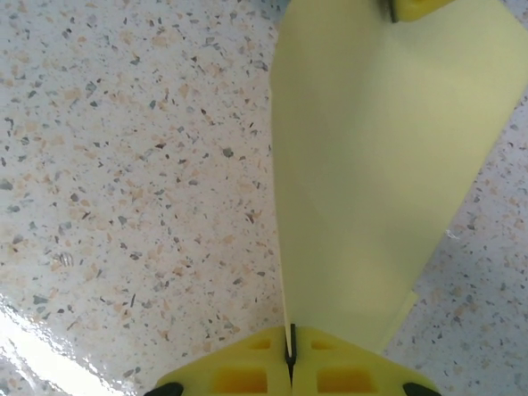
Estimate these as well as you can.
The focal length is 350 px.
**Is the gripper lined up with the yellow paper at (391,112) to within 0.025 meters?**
No

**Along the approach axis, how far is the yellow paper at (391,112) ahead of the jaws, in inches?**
2.9 inches or so.

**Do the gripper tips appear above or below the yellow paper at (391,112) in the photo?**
The gripper tips appear below the yellow paper at (391,112) in the photo.

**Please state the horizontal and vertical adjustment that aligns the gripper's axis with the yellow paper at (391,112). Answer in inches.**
It's 1.6 inches to the right and 1.9 inches up in the gripper's frame.

